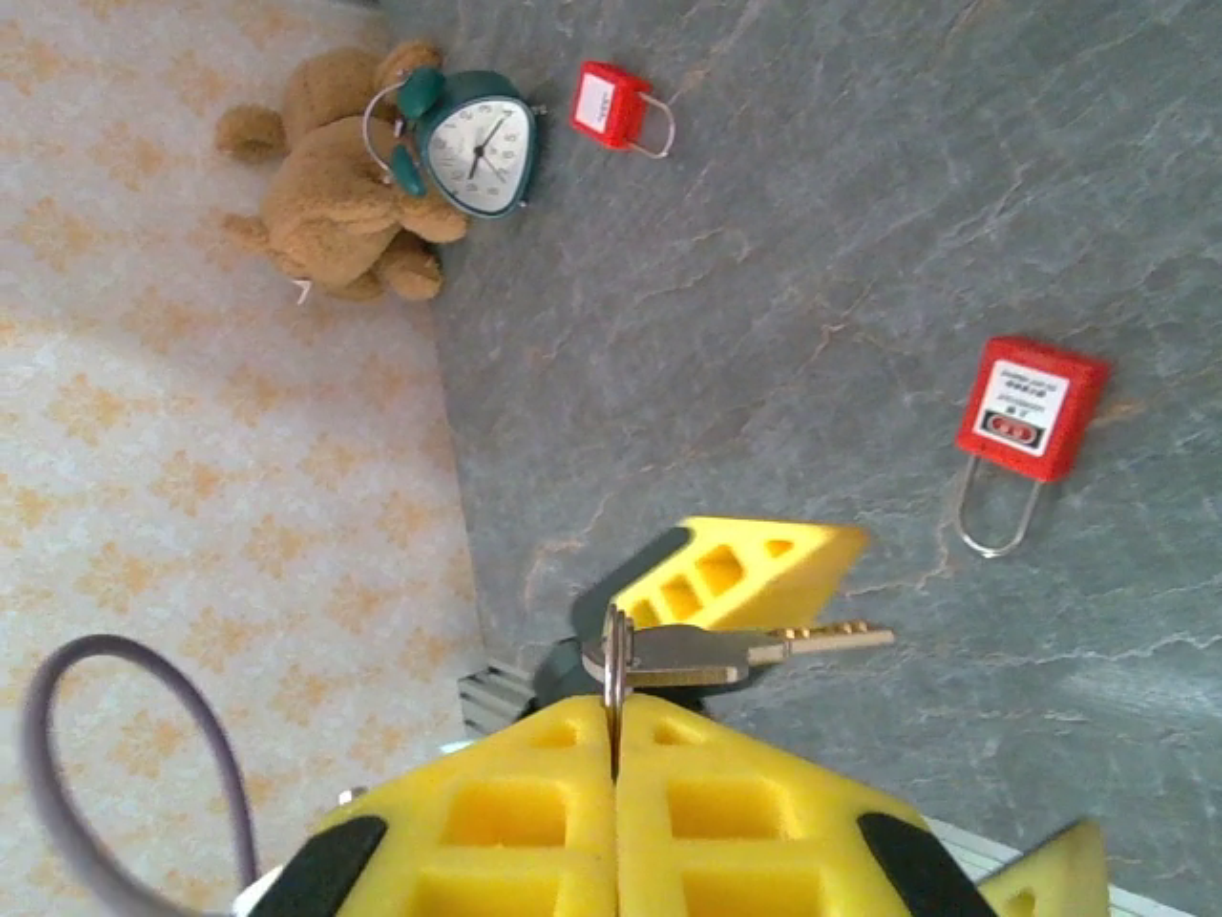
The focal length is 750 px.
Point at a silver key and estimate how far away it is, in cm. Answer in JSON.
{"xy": [676, 654], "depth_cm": 17.2}
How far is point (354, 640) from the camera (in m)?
0.722
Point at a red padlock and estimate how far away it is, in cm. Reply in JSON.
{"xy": [613, 100], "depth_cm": 42.7}
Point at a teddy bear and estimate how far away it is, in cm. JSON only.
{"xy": [337, 228], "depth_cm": 58.1}
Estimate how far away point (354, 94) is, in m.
0.627
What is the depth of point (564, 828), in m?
0.070
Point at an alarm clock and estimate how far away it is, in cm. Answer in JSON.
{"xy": [468, 125], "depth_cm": 49.1}
